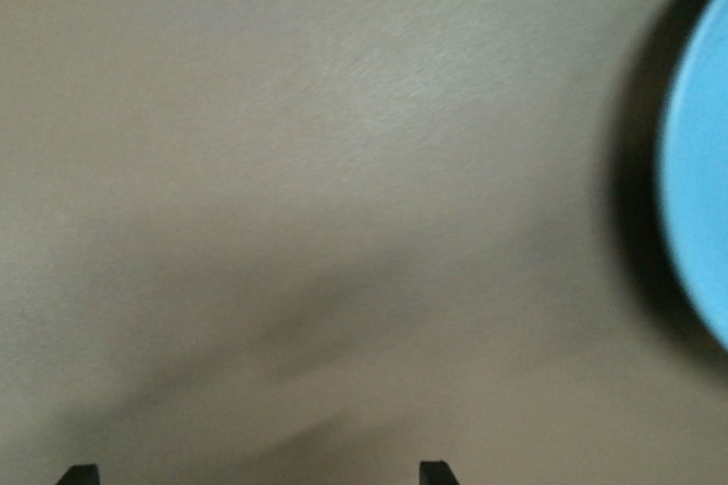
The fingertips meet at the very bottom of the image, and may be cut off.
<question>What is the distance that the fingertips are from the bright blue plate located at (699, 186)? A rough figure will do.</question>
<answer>19 cm.</answer>
